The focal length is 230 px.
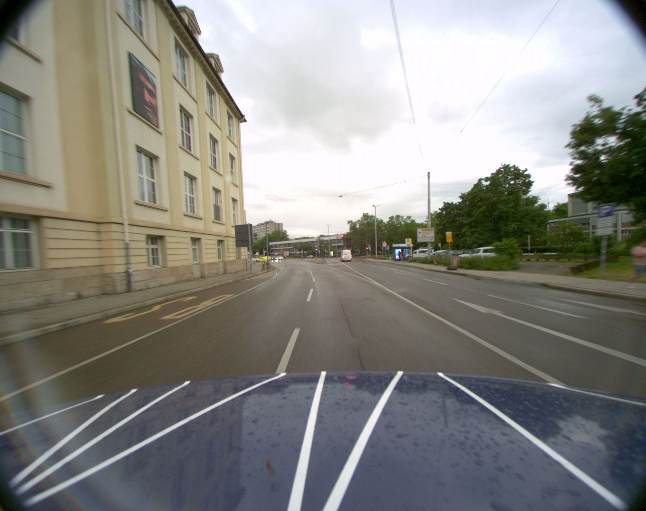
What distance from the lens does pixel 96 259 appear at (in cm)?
1031

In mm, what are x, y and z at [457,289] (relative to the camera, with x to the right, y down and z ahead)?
(6028, 1402, 10256)

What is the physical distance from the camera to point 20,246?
26.4 feet

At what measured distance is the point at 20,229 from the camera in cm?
815

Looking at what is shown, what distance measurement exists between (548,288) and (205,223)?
70.6 feet

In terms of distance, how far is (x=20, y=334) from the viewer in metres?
5.43

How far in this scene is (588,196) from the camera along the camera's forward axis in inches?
698

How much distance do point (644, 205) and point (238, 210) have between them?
1284 inches

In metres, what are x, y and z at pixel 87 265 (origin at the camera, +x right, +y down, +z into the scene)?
(-10.34, 0.33, 9.90)

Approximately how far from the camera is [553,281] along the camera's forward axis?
1042 cm

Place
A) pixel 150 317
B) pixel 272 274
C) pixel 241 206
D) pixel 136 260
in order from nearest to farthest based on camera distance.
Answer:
pixel 150 317 < pixel 136 260 < pixel 272 274 < pixel 241 206

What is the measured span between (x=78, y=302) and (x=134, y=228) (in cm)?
408

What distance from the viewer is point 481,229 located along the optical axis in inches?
1878

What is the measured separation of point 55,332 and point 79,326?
54 cm

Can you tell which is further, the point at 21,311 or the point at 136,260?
the point at 136,260

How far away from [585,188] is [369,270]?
1645 cm

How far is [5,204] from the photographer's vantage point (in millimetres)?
7537

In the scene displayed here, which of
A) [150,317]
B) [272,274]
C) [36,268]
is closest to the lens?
[150,317]

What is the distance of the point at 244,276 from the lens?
19912 mm

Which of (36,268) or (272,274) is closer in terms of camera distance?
(36,268)

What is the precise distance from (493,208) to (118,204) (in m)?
62.3

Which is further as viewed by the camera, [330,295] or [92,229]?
[92,229]

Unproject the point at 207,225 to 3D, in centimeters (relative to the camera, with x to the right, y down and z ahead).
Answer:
(-971, -267, 1888)
